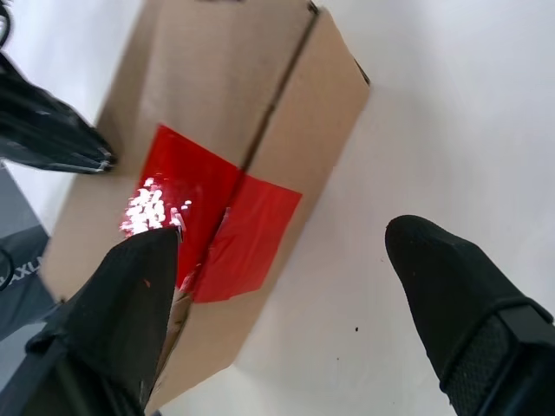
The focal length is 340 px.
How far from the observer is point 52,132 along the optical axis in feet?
0.45

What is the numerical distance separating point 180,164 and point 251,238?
0.126ft

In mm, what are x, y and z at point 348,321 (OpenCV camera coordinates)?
(33, 49, 144)

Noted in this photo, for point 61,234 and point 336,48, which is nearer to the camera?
point 336,48

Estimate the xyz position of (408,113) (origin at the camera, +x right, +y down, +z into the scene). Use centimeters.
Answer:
(5.7, -3.8, 14.1)

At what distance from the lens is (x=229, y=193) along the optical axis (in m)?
0.11

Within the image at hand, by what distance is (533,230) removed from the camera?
0.378ft

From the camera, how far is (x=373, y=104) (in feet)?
0.49

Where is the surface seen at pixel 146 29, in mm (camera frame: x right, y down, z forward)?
(-53, -74, 144)

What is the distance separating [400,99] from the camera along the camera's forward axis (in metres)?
0.14

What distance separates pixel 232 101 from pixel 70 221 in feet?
0.34

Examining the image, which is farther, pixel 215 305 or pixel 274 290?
pixel 274 290

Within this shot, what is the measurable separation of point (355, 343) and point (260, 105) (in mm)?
102

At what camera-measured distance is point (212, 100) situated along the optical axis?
12.1 cm

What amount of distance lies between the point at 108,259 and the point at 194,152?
0.191 feet

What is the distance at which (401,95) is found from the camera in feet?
0.47

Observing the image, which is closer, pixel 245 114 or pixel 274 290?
pixel 245 114

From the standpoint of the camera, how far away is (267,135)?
0.11 metres

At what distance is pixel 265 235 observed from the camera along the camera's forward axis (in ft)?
0.46

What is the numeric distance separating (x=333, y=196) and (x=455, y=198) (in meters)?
0.05

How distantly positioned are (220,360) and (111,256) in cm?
11.0
